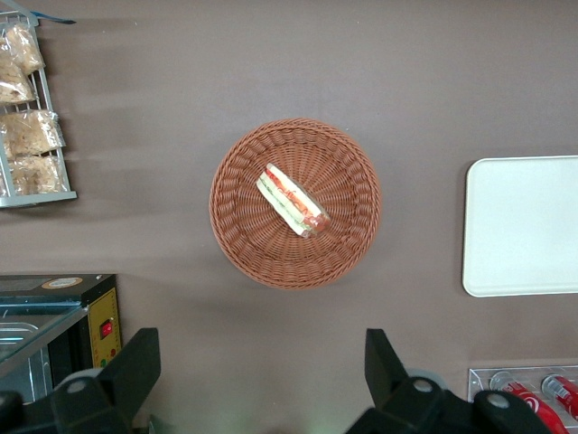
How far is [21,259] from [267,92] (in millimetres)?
534

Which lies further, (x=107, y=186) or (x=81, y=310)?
(x=107, y=186)

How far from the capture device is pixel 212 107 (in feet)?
1.955

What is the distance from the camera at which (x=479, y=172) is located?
2.019 feet

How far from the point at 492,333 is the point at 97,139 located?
0.807 m

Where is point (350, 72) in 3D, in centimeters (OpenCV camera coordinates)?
(10.1, -25.2, 59.2)

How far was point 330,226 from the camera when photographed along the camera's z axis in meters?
0.612

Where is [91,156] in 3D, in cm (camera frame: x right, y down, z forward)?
(-34.7, -11.3, 60.5)

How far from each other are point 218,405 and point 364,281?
374 mm

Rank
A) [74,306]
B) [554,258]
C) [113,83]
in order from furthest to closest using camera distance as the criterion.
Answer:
1. [554,258]
2. [113,83]
3. [74,306]

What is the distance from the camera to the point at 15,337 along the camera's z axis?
456 mm

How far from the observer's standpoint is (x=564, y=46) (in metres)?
0.593

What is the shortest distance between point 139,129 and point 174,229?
0.181 metres

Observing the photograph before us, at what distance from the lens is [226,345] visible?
662 mm

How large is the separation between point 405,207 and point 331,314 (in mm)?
238

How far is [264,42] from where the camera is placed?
1.907 feet

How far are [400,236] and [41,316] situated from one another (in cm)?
59.5

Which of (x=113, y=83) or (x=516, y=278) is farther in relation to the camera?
(x=516, y=278)

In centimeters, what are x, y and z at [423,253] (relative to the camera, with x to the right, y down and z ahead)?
(24.2, 5.9, 64.3)

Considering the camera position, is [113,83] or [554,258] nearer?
[113,83]

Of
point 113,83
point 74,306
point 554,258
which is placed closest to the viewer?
point 74,306

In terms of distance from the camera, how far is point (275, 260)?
0.618 meters

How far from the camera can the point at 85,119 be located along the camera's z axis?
59.3 centimetres
